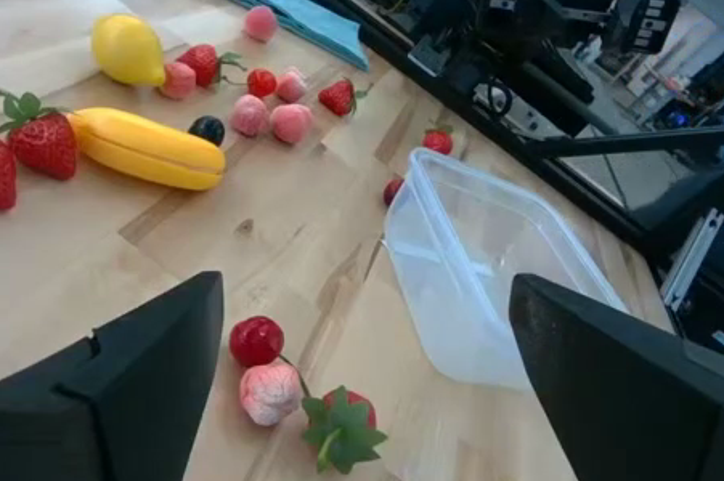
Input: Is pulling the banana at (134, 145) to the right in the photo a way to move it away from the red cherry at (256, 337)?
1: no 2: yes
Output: 1
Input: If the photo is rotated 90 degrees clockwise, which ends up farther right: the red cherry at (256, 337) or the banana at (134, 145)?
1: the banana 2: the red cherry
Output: 1
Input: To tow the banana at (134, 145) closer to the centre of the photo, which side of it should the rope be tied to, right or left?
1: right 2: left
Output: 1
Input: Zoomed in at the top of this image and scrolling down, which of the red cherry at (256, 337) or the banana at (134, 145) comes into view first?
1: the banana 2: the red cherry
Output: 1
